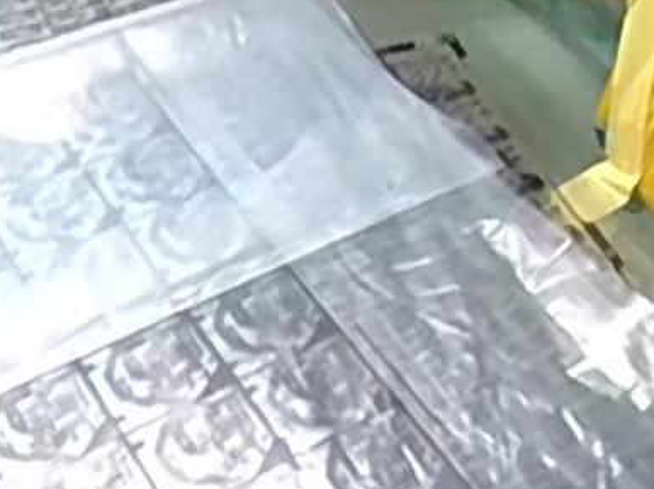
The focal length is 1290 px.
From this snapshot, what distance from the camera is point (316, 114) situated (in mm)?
496

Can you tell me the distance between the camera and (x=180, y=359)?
16.14 inches

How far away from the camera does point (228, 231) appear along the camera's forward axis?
0.448 meters

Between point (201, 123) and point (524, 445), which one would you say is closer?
point (524, 445)

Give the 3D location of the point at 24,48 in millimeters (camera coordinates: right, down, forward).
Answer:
(-120, -78, 508)

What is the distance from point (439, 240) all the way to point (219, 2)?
0.147 metres

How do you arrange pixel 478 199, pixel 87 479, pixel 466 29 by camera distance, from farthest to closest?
pixel 466 29 > pixel 478 199 > pixel 87 479

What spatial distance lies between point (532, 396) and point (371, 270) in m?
0.070

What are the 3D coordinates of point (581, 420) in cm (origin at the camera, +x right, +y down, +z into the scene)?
(7.9, 5.4, 40.8)

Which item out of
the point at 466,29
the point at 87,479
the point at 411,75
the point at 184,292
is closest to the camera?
the point at 87,479

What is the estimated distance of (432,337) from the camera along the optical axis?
0.425m

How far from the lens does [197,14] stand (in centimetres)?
52.2

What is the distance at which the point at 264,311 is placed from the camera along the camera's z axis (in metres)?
0.427

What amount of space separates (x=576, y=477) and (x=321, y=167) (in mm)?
147

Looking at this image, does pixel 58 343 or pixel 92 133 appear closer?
pixel 58 343

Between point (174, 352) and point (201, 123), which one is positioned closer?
point (174, 352)

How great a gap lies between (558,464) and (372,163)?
135 mm

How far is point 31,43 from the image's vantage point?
1.678 feet

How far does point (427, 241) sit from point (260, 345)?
0.075 metres

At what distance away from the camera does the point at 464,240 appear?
0.457 m

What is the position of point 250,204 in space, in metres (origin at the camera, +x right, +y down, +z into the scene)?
(-0.027, -0.014, 0.459)

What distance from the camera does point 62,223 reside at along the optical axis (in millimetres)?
444

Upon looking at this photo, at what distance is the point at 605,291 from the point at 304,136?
0.406 feet
